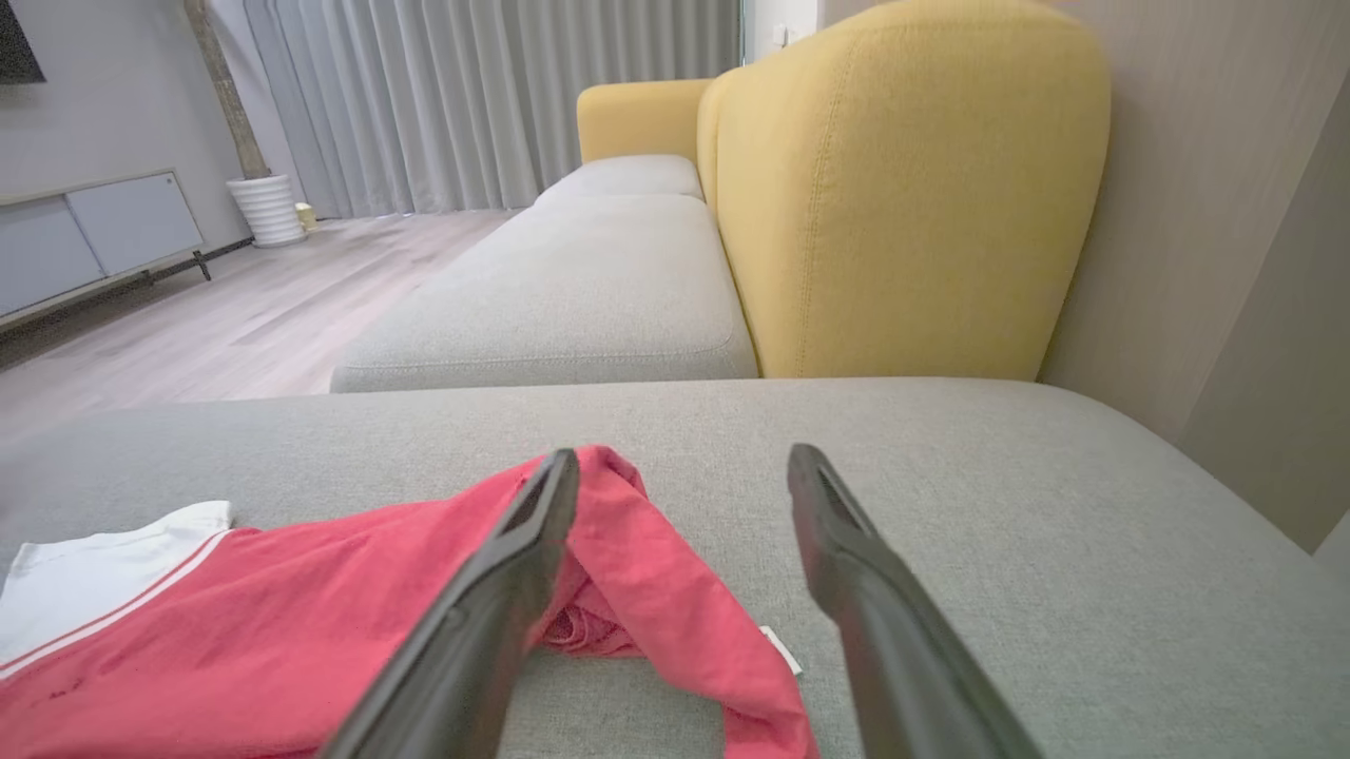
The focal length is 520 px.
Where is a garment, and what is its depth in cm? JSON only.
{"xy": [227, 673], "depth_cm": 21.5}
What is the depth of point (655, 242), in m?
0.97
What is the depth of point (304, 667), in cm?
21.5
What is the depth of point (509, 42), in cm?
313.9
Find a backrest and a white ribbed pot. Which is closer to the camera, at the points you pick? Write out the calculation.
Backrest: pixel (911, 130), depth ≈ 45.8 cm
White ribbed pot: pixel (265, 198), depth ≈ 285.1 cm
Compare the depths: 45.8 < 285.1
Closer to the camera: backrest
